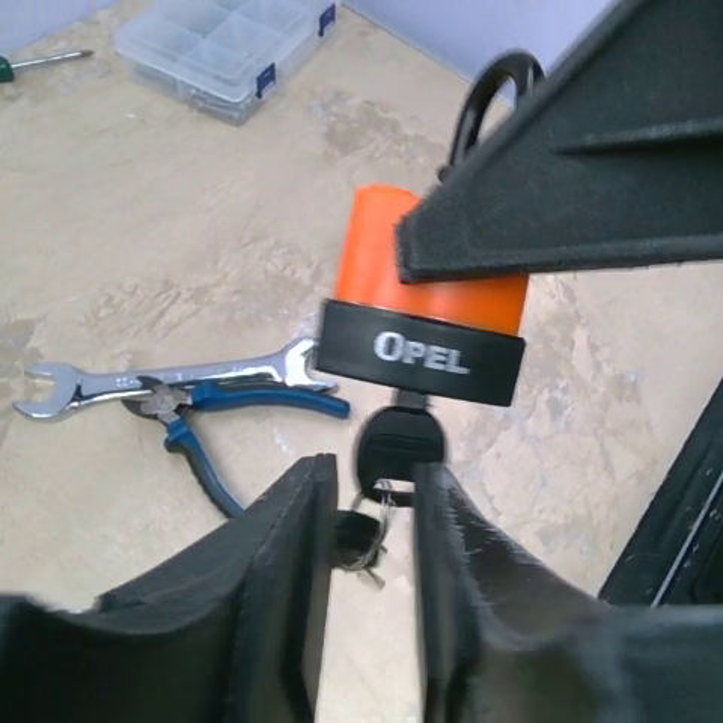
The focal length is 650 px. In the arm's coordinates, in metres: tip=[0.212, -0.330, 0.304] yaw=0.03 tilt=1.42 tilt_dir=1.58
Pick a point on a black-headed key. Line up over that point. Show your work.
Black-headed key: pixel (399, 446)
Going straight down, the gripper lands at: (372, 473)
Error right in the image ~ 0.005 m
Error up in the image ~ 0.004 m
Image right, in the arm's axes = (cos(yaw), sin(yaw)) = (cos(0.03), sin(0.03)) = (1.000, 0.030)
Image up, in the arm's axes = (-sin(yaw), cos(yaw)) = (-0.030, 1.000)
Move = error right * image right + error up * image up = 0.005 * (1.000, 0.030) + 0.004 * (-0.030, 1.000) = (0.005, 0.004) m
Target = tip + move = (0.212, -0.330) + (0.005, 0.004) = (0.217, -0.326) m
Length of the move = sqrt(0.005**2 + 0.004**2) = 0.006 m
Lined up already (within 0.02 m)? 0.006 < 0.02, so yes
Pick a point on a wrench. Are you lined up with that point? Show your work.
Wrench: pixel (103, 384)
Going straight down, the gripper lands at: (372, 473)
Error right in the image ~ -0.174 m
Error up in the image ~ 0.173 m
Image right, in the arm's axes = (cos(yaw), sin(yaw)) = (cos(0.03), sin(0.03)) = (1.000, 0.030)
Image up, in the arm's axes = (-sin(yaw), cos(yaw)) = (-0.030, 1.000)
Move = error right * image right + error up * image up = -0.174 * (1.000, 0.030) + 0.173 * (-0.030, 1.000) = (-0.179, 0.168) m
Target = tip + move = (0.212, -0.330) + (-0.179, 0.168) = (0.033, -0.162) m
Length of the move = sqrt((-0.179)**2 + 0.168**2) = 0.245 m
Lined up (within 0.02 m)? 0.245 >= 0.02, so no
